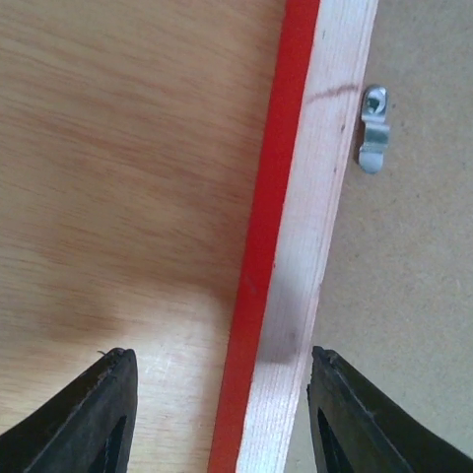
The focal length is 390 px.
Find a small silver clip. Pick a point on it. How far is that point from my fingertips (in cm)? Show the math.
Where the fingertips would meet: at (223, 370), depth: about 9.5 cm
Small silver clip: at (375, 103), depth: about 10.7 cm
Ahead = object depth - fingertip depth = 10.7 - 9.5 = 1.2 cm
Right of the fingertips: about 4.3 cm
Down from the fingertips: about -7.0 cm
Total distance = sqrt(ahead^2 + right^2 + down^2) = sqrt(1.2^2 + 4.3^2 + (-7.0)^2) = 8.3 cm
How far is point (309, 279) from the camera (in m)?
0.101
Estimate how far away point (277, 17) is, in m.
0.104
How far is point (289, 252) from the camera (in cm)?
9.8
